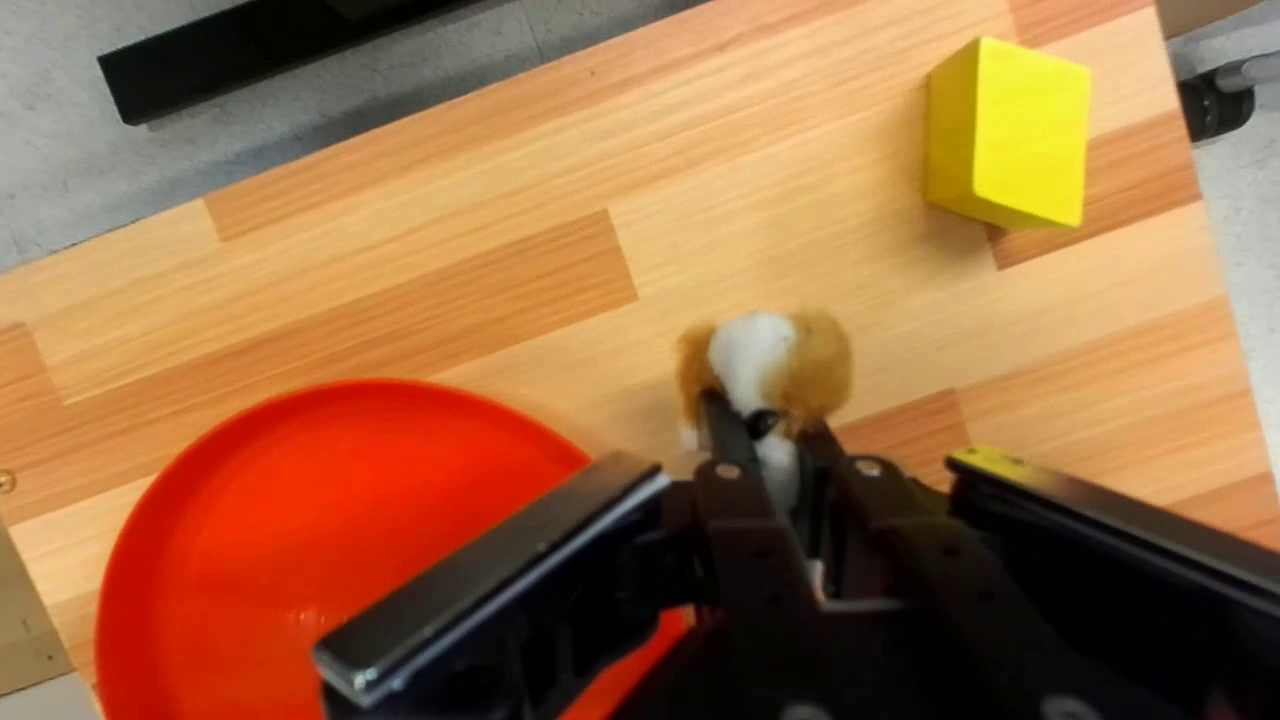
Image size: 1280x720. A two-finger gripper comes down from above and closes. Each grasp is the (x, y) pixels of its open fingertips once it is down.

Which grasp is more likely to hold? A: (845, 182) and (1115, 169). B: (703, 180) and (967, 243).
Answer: A

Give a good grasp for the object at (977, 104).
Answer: [[865, 137], [1095, 165]]

